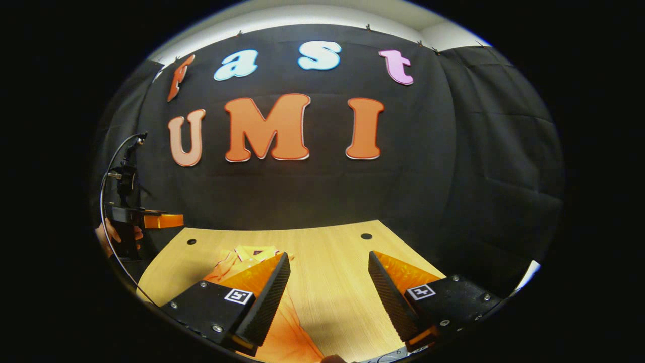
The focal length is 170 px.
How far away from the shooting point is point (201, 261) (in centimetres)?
42.0

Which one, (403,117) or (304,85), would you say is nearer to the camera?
(304,85)

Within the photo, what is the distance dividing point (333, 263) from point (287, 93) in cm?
75.4

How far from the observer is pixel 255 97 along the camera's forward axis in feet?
1.70

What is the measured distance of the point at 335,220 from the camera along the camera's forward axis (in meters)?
0.80

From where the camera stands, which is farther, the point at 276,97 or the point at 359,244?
the point at 359,244

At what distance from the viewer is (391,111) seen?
63.2 cm

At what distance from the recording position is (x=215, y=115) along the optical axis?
514mm

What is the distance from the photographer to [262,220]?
724 millimetres

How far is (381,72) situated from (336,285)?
3.246ft

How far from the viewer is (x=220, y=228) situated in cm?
70.2

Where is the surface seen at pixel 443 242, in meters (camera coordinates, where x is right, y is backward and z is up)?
(0.629, -0.614, -0.340)

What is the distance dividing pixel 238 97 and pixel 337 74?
43.7 cm

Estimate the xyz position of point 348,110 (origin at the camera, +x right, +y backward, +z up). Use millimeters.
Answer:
(108, -605, 357)

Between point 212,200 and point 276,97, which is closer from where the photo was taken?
point 276,97

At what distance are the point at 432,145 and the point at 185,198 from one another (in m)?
1.31

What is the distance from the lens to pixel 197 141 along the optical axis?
21.07 inches

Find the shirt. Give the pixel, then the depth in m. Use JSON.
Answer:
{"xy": [230, 262], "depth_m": 0.450}
